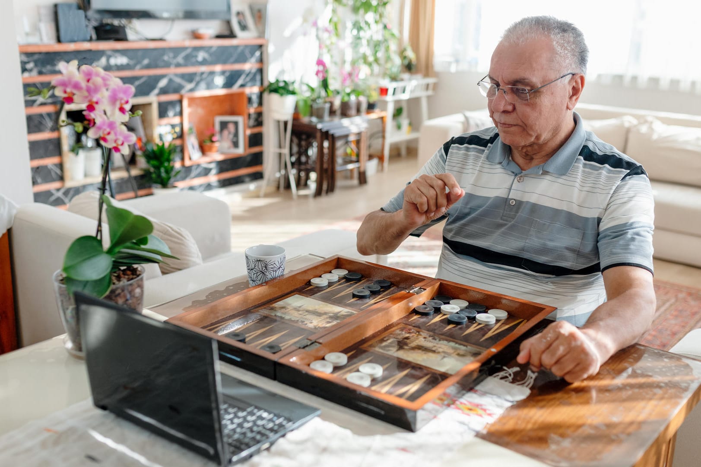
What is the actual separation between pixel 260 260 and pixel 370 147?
495 centimetres

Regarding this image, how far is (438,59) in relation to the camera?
6328 millimetres

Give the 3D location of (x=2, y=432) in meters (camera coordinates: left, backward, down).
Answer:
(0.48, -0.94, 0.27)

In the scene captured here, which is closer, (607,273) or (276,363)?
(276,363)

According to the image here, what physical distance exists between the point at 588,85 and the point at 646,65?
0.48 m

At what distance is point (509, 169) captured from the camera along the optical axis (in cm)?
169

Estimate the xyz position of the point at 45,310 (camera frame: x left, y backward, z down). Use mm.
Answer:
(913, -2057, 229)

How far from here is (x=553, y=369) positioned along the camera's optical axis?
3.45 feet

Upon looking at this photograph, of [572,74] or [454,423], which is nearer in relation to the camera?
[454,423]

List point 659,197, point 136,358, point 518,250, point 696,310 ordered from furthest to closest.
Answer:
point 659,197
point 696,310
point 518,250
point 136,358

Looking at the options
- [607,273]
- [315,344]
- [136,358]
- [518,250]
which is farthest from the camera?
[518,250]

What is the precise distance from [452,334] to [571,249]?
53 centimetres

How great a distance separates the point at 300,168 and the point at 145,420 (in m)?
4.24

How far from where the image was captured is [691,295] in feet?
11.1

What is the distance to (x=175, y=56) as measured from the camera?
169 inches

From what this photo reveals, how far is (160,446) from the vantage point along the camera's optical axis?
0.89 meters

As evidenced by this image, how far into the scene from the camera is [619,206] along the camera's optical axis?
1.50 metres

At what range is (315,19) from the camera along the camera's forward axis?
5.08m

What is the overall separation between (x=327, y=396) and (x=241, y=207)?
12.5ft

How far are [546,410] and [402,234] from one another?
2.32 ft

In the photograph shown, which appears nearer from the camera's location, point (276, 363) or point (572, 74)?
point (276, 363)

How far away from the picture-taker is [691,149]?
3934 millimetres

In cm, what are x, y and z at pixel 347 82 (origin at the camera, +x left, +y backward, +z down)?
(2, -553, -122)
